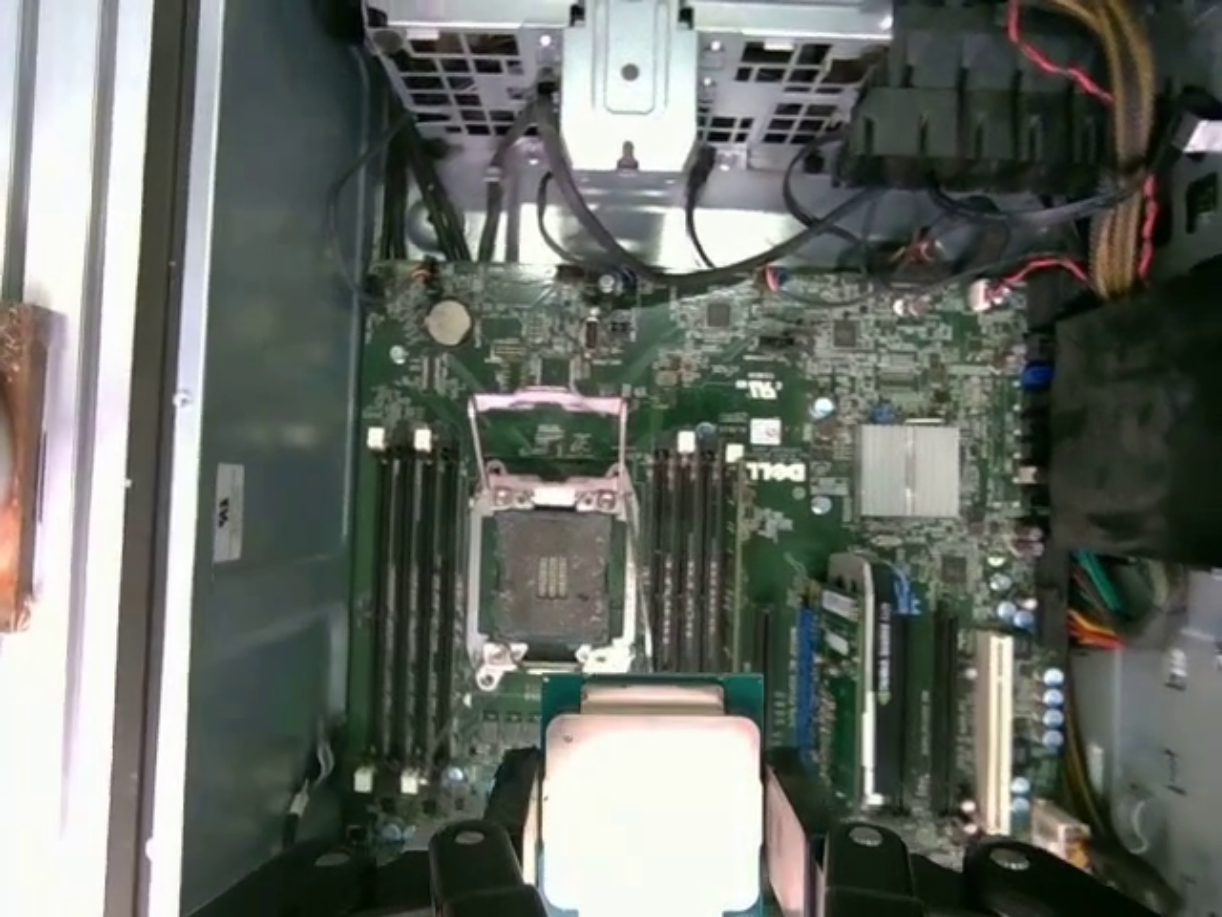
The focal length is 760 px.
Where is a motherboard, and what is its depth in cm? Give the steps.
Pixel: (753, 476)
Opposite edges: (357, 551), (1031, 564)
Size in the image = √((1031 − 357)² + (564 − 551)²) = 674 px
Physical size ≈ 30.7 cm
Distance from the camera = focal length × physical size / size in the image = 760 × 30.7 / 674 = 34.6 cm
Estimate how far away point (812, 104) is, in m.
0.32
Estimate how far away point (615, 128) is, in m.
0.27
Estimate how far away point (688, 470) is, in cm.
34.0
